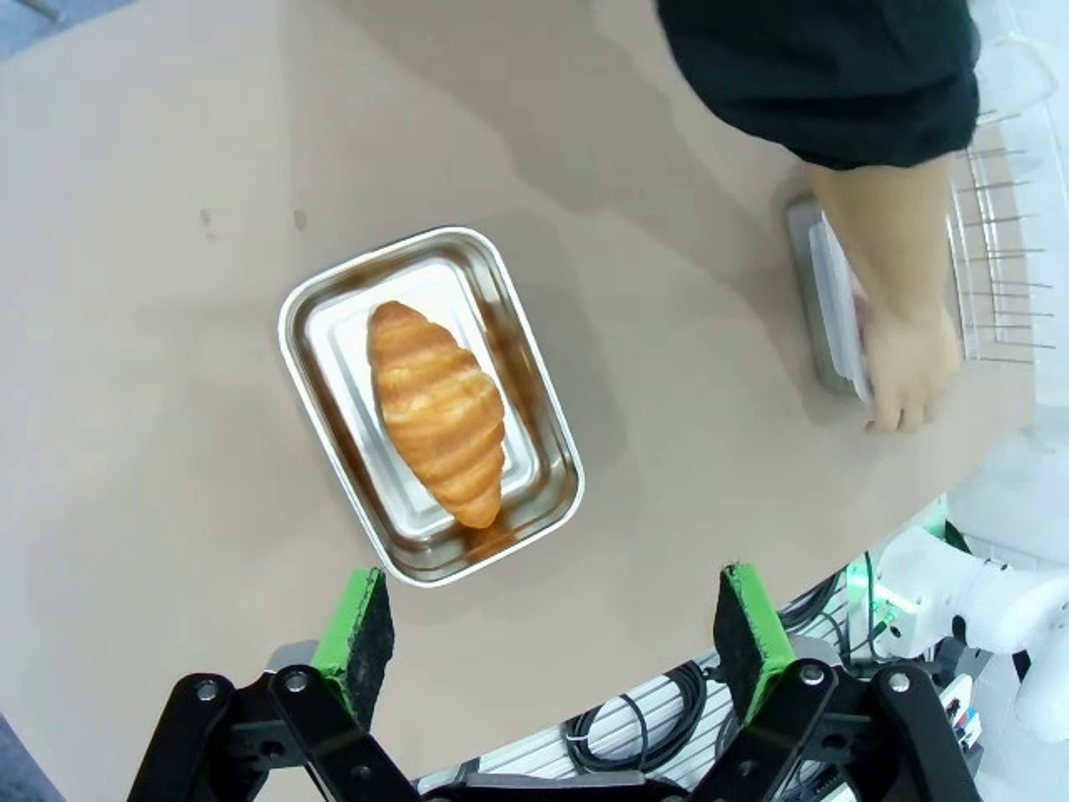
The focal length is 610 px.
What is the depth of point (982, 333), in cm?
56.8
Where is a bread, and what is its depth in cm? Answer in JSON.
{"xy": [443, 410], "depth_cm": 32.9}
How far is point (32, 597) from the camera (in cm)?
29.4
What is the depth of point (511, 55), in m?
0.356
